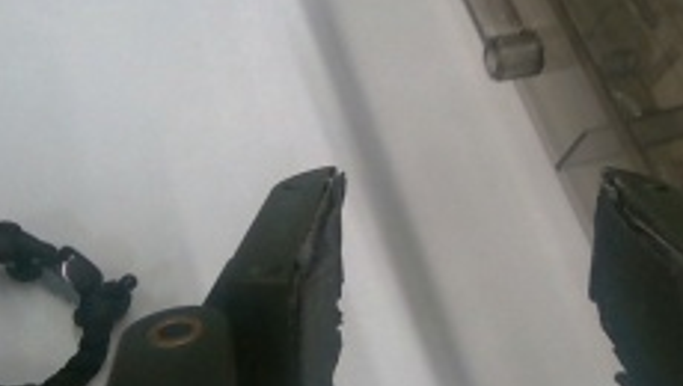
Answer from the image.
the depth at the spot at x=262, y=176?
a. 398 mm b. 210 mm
b
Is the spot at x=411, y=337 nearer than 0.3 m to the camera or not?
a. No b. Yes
b
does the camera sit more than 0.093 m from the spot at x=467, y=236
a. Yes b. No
a
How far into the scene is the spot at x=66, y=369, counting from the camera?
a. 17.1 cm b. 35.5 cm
a
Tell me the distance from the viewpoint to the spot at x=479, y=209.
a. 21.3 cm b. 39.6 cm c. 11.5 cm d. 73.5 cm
a
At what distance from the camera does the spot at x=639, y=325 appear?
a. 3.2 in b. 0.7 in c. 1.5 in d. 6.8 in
a
